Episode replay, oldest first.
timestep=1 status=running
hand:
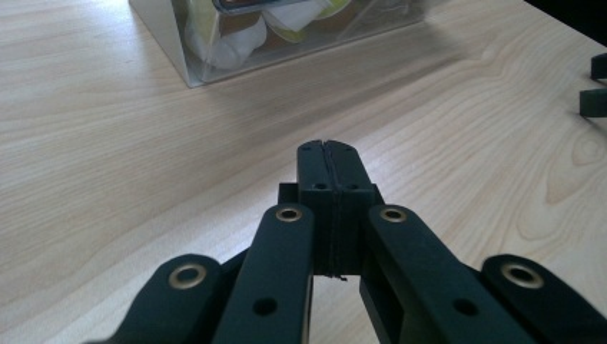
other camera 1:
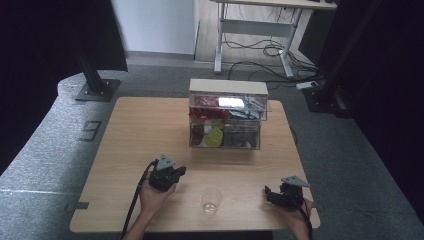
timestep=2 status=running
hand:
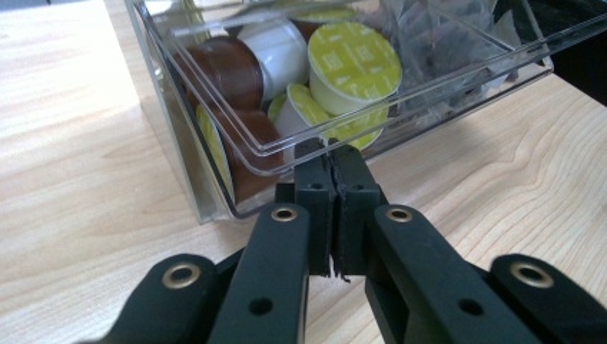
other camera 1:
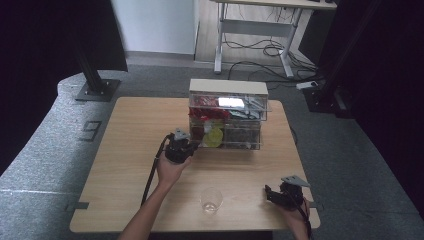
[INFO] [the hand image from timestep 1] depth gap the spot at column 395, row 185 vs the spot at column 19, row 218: 49 millimeters.
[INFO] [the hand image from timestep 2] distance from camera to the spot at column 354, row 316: 182 millimeters.
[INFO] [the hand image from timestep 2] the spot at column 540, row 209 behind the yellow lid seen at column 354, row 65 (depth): 88 millimeters.
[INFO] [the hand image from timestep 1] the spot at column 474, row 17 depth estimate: 353 millimeters.
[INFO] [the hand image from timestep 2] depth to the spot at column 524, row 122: 316 millimeters.
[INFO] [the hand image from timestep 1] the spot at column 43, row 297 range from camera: 132 millimeters.
